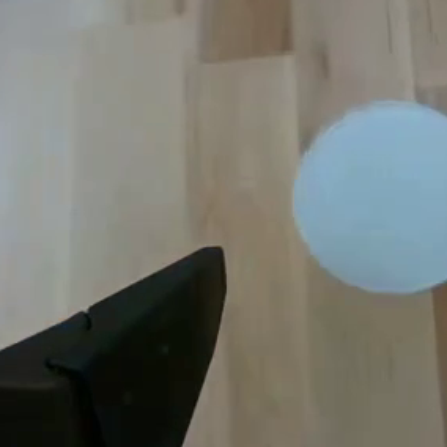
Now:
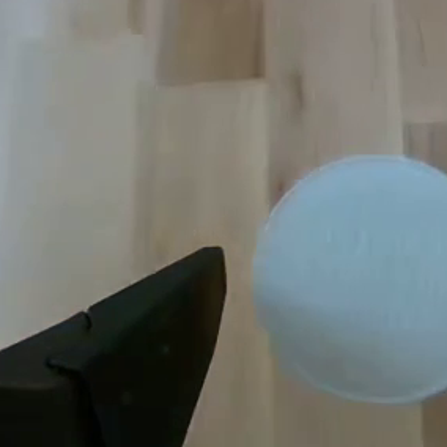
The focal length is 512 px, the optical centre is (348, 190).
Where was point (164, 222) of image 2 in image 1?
[211, 180]
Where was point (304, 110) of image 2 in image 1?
[328, 80]
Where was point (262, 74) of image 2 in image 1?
[290, 49]
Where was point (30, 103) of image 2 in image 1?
[92, 82]
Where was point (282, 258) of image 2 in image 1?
[317, 188]
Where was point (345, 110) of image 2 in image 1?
[364, 79]
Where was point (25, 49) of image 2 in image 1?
[85, 36]
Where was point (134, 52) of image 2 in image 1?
[179, 35]
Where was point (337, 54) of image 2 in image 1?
[356, 29]
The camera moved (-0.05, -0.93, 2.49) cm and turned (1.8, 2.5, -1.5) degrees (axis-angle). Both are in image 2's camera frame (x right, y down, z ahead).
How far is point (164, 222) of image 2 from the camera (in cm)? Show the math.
Same point in image 1: (211, 180)
Lens distortion: small
With the camera's turn undone = (211, 180) rotated by (-1.8, -2.5, 1.5) degrees = (187, 192)
Shift in y = 192 − 222 = -30 px
Pixels from centre = 192 − 190 = 2 px
Depth = (focal length × move down − pixels from centre × move ahead) / shift = (512 × (-0.93) − 2 × 2.49) / (-30) = (-476.16 − 4.98) / (-30) = -481.14 / (-30) = 16.0 cm
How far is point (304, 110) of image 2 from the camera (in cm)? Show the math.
Same point in image 1: (328, 80)
Lens distortion: small
With the camera's turn undone = (328, 80) rotated by (-1.8, -2.5, 1.5) degrees = (308, 96)
Shift in y = 96 − 110 = -14 px
Pixels from centre = 96 − 190 = -94 px
Depth = (focal length × move down − pixels from centre × move ahead) / shift = (512 × (-0.93) − (-94) × 2.49) / (-14) = (-476.16 − (-234.06)) / (-14) = -242.1 / (-14) = 17.3 cm
